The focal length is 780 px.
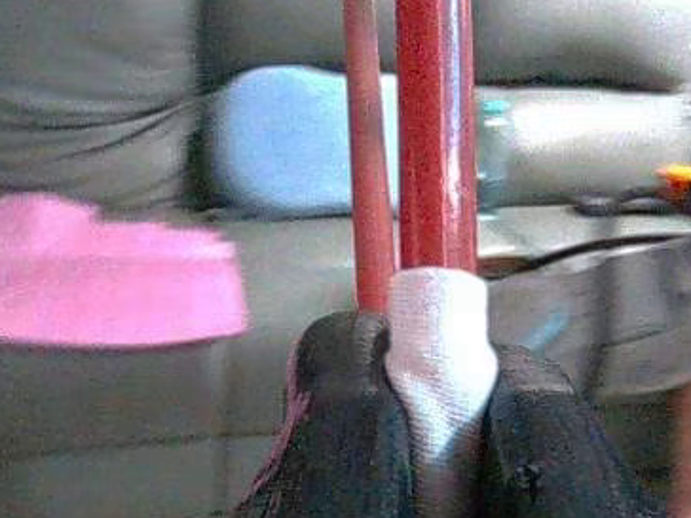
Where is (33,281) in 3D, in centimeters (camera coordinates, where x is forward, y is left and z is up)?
(103.9, 42.0, -3.2)

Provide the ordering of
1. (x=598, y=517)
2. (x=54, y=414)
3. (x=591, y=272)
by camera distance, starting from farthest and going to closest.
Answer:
(x=54, y=414)
(x=591, y=272)
(x=598, y=517)

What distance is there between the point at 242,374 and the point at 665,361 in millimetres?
788

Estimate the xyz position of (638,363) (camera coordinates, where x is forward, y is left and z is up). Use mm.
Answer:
(285, -111, -40)

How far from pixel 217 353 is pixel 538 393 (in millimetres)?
944

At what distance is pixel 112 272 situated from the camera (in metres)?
1.075

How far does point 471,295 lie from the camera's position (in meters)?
0.079

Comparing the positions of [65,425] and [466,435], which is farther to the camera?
[65,425]

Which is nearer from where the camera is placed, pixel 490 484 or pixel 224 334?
pixel 490 484

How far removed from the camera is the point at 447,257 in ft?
0.310

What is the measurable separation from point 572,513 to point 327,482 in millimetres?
20

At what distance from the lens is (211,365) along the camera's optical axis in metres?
0.999

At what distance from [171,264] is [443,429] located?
1067mm

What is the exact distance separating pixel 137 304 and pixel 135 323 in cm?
4.3

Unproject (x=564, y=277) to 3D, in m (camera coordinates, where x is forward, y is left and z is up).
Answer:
(0.300, -0.086, -0.008)

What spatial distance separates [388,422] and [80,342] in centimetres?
92.5

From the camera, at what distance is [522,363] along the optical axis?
0.270 feet

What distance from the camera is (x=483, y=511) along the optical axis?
71 millimetres

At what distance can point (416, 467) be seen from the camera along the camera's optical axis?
73 millimetres

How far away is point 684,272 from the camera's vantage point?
0.293 metres

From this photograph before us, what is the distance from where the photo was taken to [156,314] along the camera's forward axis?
0.991m

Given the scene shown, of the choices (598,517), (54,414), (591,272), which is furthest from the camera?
(54,414)

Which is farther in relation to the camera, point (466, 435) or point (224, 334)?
point (224, 334)
